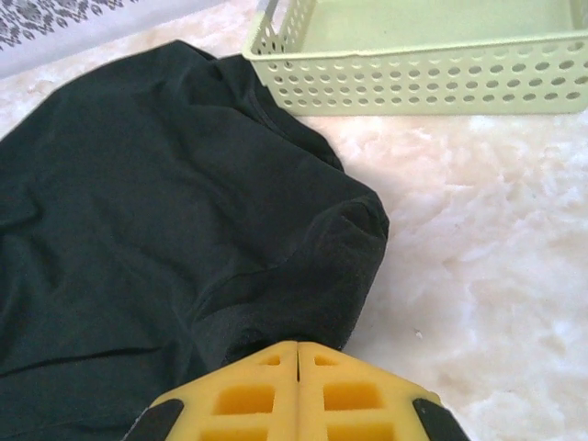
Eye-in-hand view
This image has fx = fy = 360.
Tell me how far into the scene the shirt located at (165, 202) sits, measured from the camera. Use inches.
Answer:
Depth: 13.5 in.
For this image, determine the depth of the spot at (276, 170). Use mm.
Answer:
Estimated at 321 mm.
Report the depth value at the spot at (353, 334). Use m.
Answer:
That's 0.262 m.
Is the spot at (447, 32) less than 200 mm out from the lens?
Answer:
no
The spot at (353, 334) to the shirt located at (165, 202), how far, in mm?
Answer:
Just about 210 mm.
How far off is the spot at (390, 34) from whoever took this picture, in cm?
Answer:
Its depth is about 39.2 cm.
